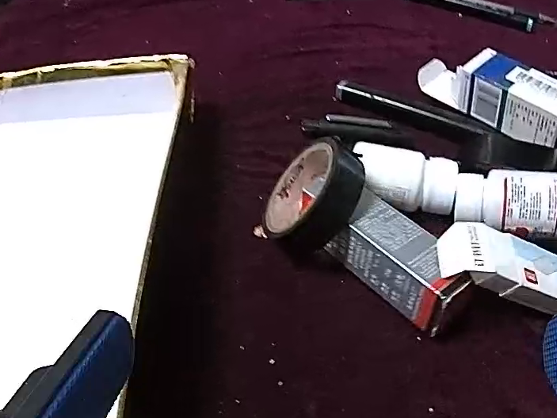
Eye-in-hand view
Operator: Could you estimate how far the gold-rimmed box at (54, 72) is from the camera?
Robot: Approximately 0.32 m
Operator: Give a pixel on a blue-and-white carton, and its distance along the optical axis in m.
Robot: (523, 97), 0.30 m
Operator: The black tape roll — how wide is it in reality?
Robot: Approximately 0.06 m
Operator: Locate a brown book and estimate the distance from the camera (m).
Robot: This photo doesn't show any brown book.
